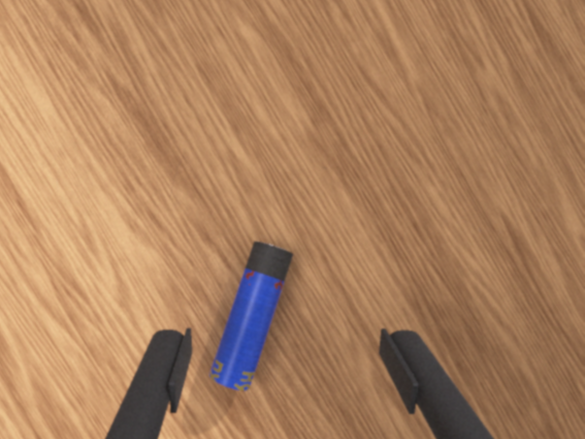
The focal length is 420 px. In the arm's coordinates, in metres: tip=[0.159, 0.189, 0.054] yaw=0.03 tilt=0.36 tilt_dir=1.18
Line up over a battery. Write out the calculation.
Battery: at (251, 316)
Going straight down, the gripper lands at: (265, 321)
Gap right in the image ~ -0.007 m
Gap up in the image ~ 0.003 m
Image right, in the arm's axes = (cos(yaw), sin(yaw)) = (cos(0.03), sin(0.03)) = (1.000, 0.030)
Image up, in the arm's axes = (-sin(yaw), cos(yaw)) = (-0.030, 1.000)
Move = gap right * image right + gap up * image up = -0.007 * (1.000, 0.030) + 0.003 * (-0.030, 1.000) = (-0.007, 0.003) m
Goal = tip + move = (0.159, 0.189) + (-0.007, 0.003) = (0.152, 0.192) m
Length of the move = sqrt((-0.007)**2 + 0.003**2) = 0.008 m
Lined up to begin with (within 0.02 m)? 0.008 < 0.02, so yes
